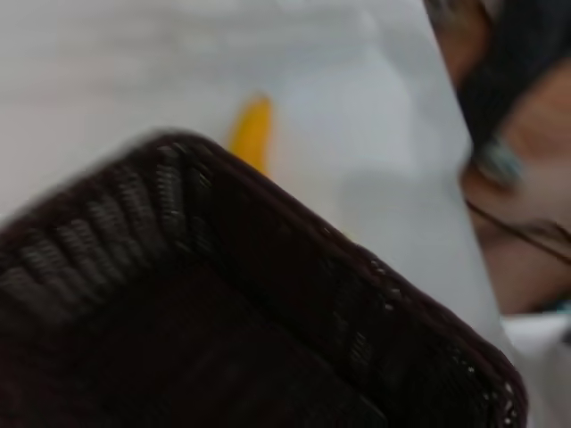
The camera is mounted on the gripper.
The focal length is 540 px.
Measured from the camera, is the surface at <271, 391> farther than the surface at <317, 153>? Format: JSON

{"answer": false}

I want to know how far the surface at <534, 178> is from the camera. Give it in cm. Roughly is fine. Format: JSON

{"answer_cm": 138}

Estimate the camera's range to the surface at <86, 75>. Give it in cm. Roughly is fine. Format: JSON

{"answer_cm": 58}

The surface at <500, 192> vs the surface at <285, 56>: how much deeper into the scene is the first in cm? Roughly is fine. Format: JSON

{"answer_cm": 75}

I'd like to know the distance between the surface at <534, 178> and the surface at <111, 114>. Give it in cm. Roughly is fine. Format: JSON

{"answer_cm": 117}

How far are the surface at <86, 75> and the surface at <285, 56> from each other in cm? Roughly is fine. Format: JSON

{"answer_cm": 21}

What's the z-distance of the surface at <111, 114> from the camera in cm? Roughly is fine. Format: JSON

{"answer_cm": 54}

